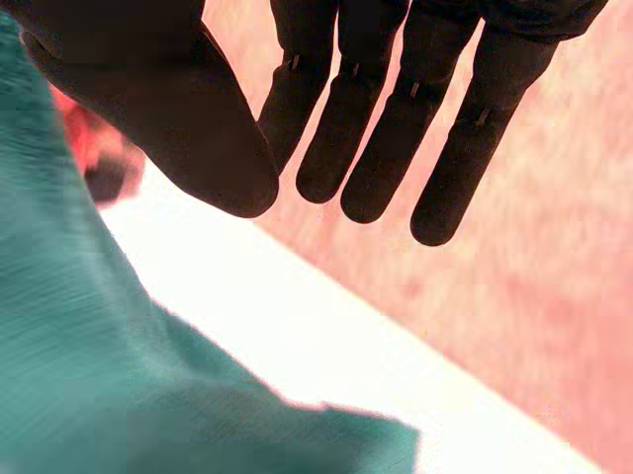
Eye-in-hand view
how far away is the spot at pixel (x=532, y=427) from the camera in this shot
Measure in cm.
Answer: The depth is 54.2 cm.
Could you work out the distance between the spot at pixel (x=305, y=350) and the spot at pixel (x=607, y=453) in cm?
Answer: Somewhere around 44.7 cm.
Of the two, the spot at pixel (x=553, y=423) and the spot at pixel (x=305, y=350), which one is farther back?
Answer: It's the spot at pixel (x=553, y=423).
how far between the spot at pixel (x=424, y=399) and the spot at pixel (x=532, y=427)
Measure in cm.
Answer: They're about 20.2 cm apart.
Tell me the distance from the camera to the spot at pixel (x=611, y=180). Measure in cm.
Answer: That's 49.6 cm.
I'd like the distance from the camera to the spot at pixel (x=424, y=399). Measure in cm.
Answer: 46.8 cm or so.
